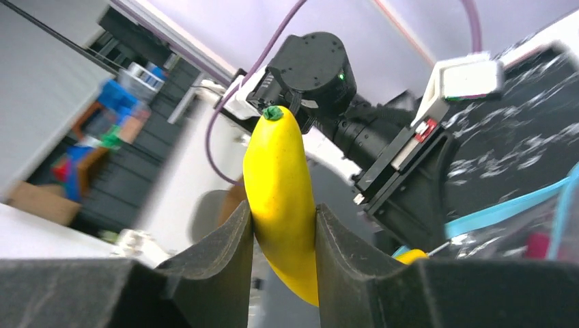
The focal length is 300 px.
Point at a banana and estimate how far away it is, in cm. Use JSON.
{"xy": [276, 173], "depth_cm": 11.0}
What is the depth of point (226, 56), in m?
0.683
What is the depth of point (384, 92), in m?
0.773
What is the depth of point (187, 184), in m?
2.098
